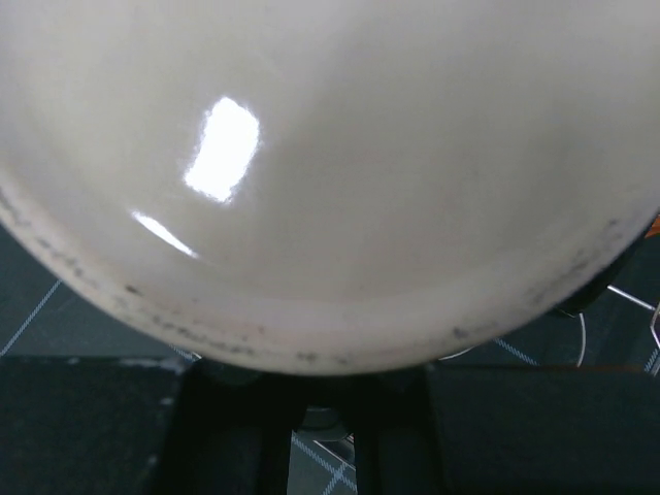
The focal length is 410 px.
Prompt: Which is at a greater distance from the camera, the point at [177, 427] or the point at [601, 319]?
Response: The point at [601, 319].

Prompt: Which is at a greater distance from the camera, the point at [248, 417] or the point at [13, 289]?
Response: The point at [13, 289].

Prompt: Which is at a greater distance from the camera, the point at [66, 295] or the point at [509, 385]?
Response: The point at [66, 295].

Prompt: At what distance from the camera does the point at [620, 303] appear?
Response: ~22.1 cm.

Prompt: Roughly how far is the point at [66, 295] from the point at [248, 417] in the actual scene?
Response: ~27.6 cm.

